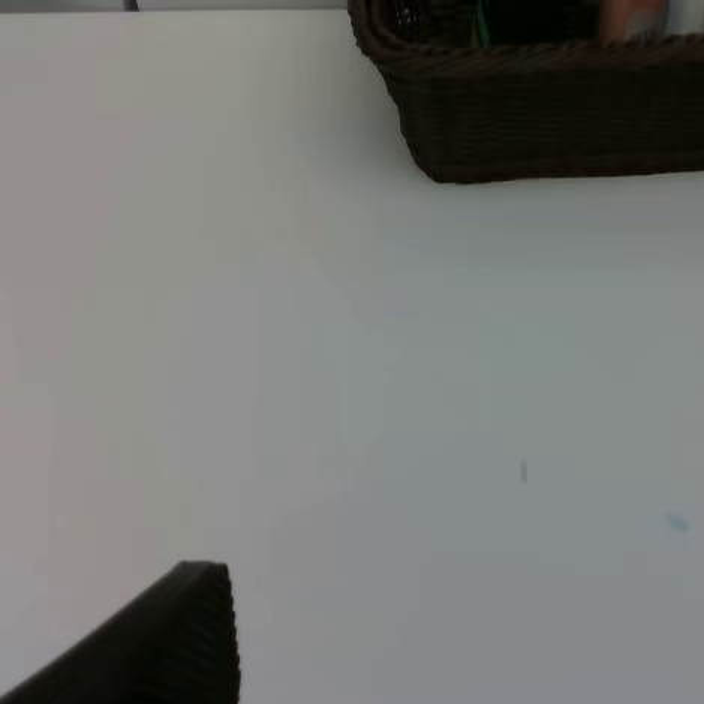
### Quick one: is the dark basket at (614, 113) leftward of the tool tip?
no

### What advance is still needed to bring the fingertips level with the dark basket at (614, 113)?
approx. 0.401 metres

